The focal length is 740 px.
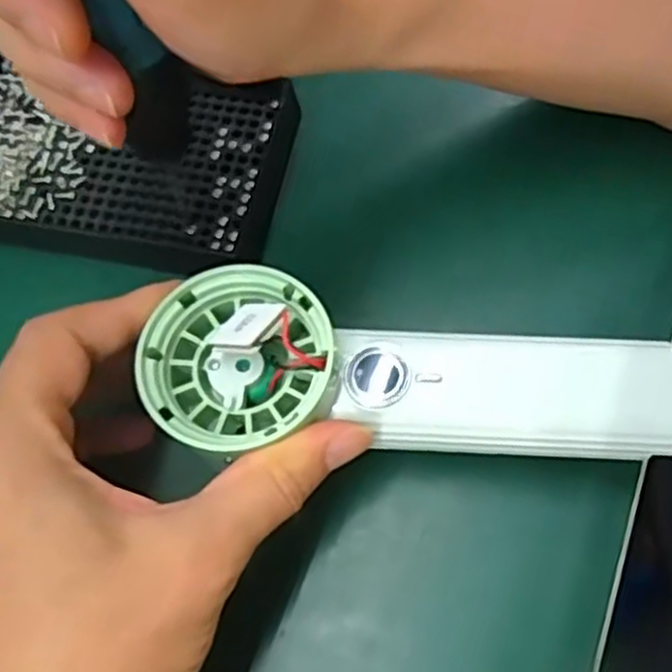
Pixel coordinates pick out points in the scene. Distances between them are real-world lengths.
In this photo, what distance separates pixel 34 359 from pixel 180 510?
0.199ft

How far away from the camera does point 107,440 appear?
288 mm

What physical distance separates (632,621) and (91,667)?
0.318 meters

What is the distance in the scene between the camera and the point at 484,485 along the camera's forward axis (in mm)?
273

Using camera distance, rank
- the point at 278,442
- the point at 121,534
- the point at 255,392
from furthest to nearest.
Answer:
the point at 255,392 → the point at 278,442 → the point at 121,534

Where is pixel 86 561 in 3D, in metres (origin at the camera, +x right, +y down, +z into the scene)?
(-0.063, 0.058, 0.195)

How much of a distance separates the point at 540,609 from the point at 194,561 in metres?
0.130

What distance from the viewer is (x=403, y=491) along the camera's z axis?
0.898 feet

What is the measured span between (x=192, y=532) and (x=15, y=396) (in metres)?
0.062

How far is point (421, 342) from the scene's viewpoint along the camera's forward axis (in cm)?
25.1

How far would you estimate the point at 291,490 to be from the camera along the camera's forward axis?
0.225 m

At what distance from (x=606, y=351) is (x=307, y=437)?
0.103m

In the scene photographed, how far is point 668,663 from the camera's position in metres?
0.384

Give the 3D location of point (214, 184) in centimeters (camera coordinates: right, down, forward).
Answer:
(-4.9, -6.2, 32.0)

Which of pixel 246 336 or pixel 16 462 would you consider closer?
pixel 16 462

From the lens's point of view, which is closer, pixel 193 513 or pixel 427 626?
pixel 193 513

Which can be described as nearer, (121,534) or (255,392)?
(121,534)

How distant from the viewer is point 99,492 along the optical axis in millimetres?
211

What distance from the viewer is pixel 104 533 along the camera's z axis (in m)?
0.200

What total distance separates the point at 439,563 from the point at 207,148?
195 millimetres

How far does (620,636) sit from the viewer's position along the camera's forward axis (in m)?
0.396

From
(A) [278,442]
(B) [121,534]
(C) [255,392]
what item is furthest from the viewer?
(C) [255,392]

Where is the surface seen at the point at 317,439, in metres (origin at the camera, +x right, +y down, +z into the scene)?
(-0.005, 0.032, 0.229)
